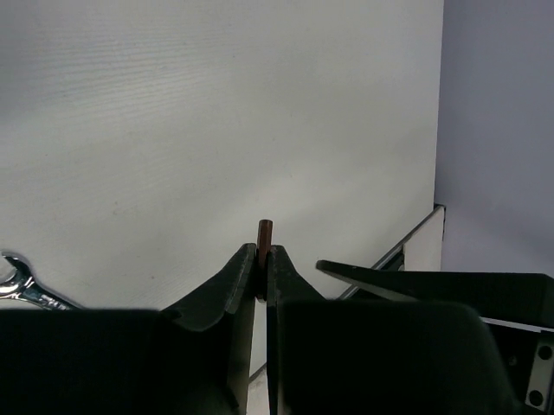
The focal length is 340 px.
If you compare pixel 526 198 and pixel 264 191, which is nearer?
pixel 264 191

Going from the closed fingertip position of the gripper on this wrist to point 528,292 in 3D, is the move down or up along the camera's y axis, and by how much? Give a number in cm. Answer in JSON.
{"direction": "down", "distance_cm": 2.0}

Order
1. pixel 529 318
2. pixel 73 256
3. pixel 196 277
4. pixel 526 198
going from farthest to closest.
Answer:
pixel 526 198 → pixel 196 277 → pixel 73 256 → pixel 529 318

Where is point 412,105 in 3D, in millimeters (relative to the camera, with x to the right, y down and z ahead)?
(226, -176, 548)

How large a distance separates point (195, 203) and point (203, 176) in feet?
0.083

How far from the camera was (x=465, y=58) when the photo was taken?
60.3 centimetres

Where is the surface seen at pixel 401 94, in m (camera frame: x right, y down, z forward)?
(0.196, -0.182, 0.516)

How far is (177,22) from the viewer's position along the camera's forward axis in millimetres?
256

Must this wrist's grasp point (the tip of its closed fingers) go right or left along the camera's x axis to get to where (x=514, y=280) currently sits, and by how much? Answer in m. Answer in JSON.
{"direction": "right", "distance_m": 0.121}

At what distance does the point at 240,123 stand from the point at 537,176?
57.9cm

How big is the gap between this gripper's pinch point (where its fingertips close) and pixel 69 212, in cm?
16.1

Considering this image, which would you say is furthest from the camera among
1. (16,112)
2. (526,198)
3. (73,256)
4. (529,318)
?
(526,198)

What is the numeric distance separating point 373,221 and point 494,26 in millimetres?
387

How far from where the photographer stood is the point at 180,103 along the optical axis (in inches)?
10.73

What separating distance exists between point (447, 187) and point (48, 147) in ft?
2.373

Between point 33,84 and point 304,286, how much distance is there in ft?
0.702

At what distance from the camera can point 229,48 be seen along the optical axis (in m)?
0.293

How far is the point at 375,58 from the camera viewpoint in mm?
448

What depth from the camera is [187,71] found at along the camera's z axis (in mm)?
271

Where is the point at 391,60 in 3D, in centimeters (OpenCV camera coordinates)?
(16.8, -21.6, 47.7)

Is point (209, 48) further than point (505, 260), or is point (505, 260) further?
point (505, 260)

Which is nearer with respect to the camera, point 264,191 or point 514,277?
point 514,277

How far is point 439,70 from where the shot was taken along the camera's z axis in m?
0.593

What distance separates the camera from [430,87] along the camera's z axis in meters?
0.583

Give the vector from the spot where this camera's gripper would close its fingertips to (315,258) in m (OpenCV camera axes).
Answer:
(0.062, 0.043, 0.303)

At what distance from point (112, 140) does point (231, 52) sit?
13.0 centimetres

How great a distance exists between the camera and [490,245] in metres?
0.708
